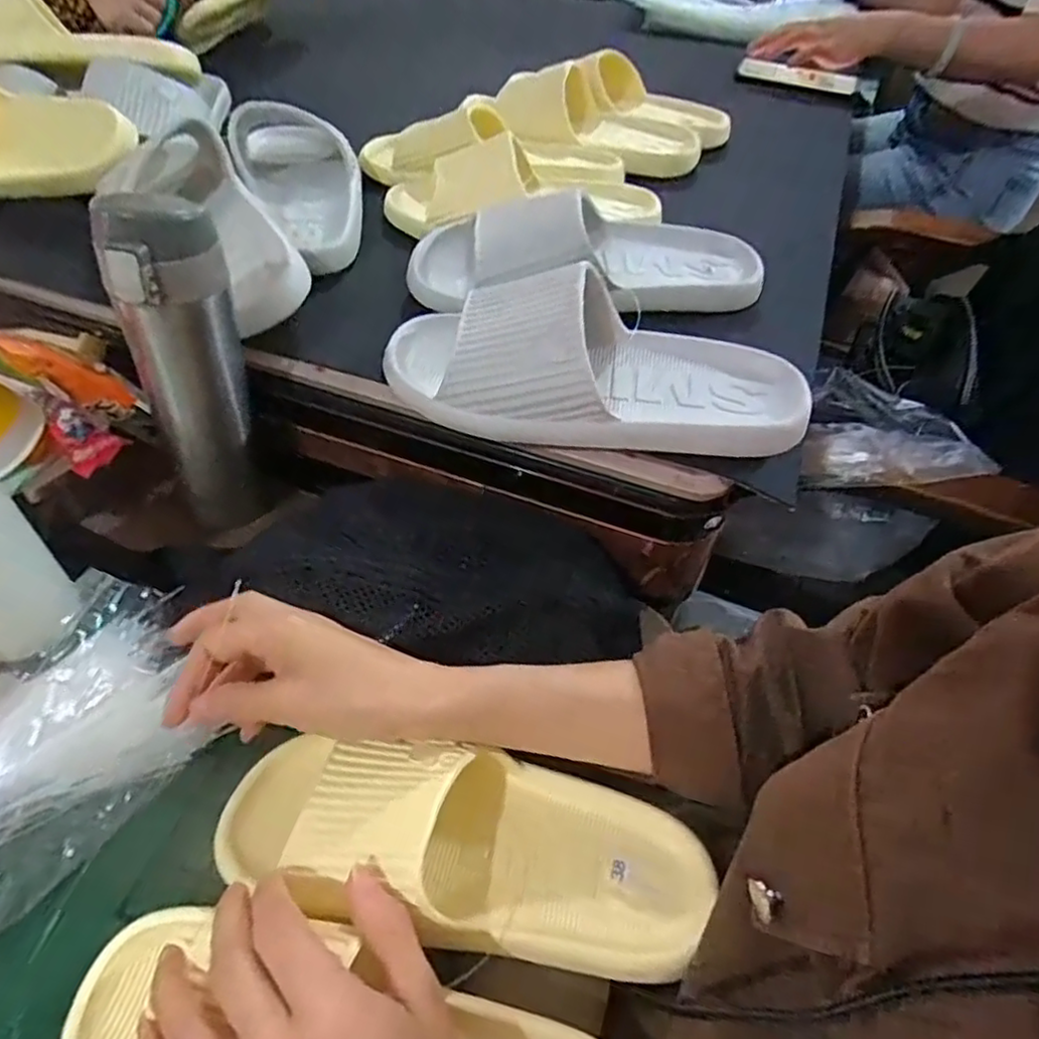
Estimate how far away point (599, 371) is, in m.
0.40
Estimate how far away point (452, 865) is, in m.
0.30
